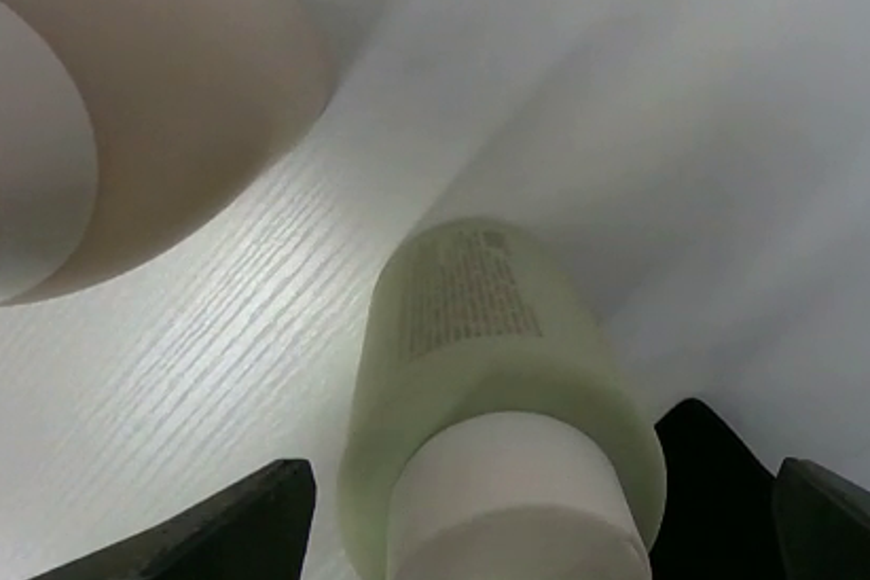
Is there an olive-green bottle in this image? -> Yes
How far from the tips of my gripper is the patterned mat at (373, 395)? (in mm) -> Patterned mat not found
